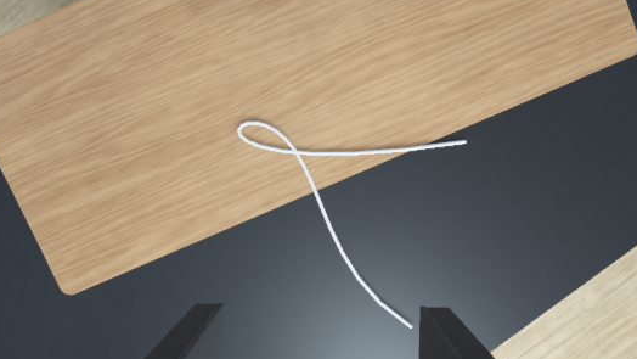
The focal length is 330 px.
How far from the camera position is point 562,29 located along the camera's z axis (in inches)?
12.90

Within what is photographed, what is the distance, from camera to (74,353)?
33.8 cm

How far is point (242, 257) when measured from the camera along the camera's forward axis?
33.5cm

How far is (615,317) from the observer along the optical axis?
42.18 inches

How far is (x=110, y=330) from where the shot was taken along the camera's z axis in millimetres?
337

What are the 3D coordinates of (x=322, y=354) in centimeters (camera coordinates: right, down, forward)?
(0.4, 18.3, 34.2)

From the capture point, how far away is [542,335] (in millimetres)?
1071

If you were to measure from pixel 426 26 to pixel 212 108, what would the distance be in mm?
224

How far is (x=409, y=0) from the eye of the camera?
12.76 inches

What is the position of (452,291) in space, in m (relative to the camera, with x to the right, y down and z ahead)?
(0.138, 0.116, 0.340)

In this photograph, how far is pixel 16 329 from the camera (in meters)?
0.34

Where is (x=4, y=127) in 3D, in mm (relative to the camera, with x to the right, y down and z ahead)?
(-310, -51, 325)

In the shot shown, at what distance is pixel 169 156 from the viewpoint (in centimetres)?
32.8

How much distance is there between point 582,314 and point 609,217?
1.00 metres
